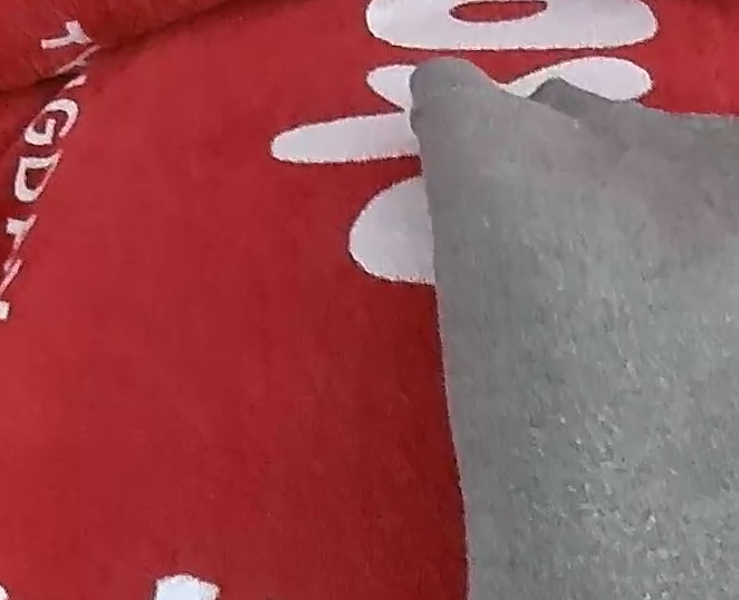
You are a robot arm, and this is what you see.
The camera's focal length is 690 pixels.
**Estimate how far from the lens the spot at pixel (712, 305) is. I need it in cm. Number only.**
18.2

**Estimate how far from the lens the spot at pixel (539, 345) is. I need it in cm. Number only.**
18.1

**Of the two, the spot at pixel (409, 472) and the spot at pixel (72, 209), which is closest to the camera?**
spot at pixel (409, 472)

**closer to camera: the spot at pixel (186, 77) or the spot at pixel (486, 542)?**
spot at pixel (486, 542)

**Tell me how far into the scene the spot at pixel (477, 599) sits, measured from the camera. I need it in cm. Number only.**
16.3

